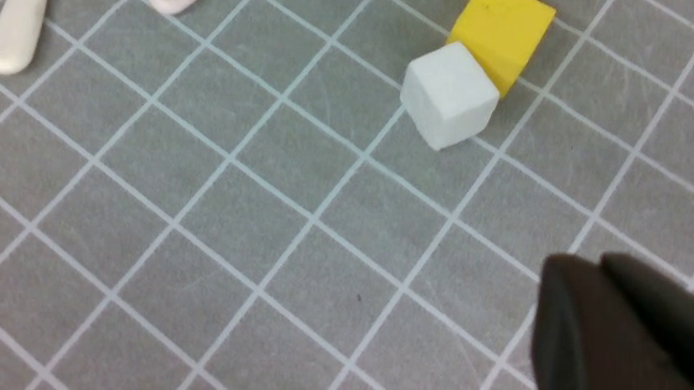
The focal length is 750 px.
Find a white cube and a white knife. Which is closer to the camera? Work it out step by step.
White cube: pixel (450, 98), depth ~ 33.0 cm
White knife: pixel (13, 43), depth ~ 36.6 cm
Comparison: 33.0 < 36.6
Answer: white cube
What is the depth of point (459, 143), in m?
0.363
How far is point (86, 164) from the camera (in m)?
0.350
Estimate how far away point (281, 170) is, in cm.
35.1
